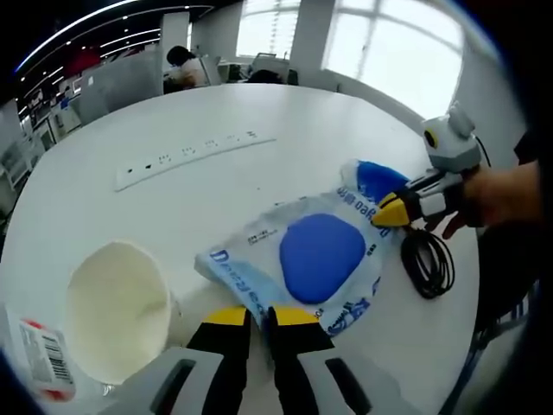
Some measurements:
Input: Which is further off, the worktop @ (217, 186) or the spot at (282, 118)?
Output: The more distant is the spot at (282, 118).
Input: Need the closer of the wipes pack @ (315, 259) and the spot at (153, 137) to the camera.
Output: The wipes pack @ (315, 259) is the nearer one.
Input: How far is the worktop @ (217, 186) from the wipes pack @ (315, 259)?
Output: They're about 14.9 centimeters apart.
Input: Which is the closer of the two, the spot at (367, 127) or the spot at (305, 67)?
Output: The spot at (367, 127), it seems.
